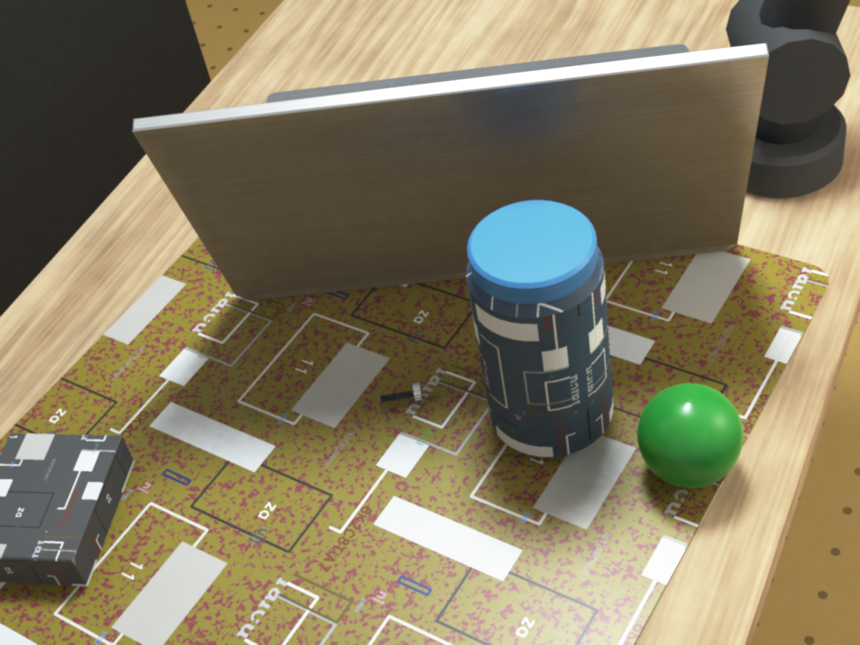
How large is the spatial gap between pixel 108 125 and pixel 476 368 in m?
0.629

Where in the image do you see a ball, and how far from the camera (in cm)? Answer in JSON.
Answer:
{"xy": [690, 435], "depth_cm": 67.6}

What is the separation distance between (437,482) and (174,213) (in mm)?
334

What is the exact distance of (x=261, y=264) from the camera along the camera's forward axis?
82.6cm

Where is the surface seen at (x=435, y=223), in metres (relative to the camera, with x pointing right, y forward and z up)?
(0.003, 0.787, 0.060)

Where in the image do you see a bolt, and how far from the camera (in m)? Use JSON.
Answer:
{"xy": [404, 395], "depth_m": 0.782}

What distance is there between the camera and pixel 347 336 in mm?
835

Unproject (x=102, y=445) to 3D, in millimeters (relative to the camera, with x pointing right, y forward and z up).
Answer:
(-194, 764, -73)

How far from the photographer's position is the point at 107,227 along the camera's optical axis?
3.127 ft

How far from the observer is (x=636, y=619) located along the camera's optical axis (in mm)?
662

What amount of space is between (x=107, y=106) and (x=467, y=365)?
0.624m

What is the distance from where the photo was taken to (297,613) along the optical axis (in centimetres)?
69.4

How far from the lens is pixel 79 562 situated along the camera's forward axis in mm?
716

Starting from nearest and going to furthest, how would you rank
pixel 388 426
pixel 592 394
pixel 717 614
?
1. pixel 717 614
2. pixel 592 394
3. pixel 388 426

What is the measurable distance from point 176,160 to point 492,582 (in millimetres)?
286

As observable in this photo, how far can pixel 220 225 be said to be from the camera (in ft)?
2.550

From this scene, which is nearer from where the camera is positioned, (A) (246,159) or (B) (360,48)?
(A) (246,159)

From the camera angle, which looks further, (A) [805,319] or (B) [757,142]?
(B) [757,142]

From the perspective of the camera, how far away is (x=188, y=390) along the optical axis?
0.822 meters
